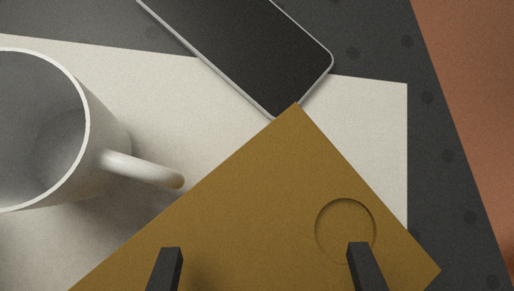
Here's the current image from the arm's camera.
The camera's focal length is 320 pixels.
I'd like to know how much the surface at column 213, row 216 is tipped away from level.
Approx. 0°.
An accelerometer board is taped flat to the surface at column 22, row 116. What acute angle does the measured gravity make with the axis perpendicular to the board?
Approx. 86°.
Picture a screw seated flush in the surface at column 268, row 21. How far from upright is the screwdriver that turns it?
Approx. 0°.
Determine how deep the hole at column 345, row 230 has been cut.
Approx. 0.3 cm.
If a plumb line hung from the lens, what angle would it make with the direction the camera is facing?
Approx. 11°.
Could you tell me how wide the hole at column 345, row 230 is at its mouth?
Approx. 3.2 cm.
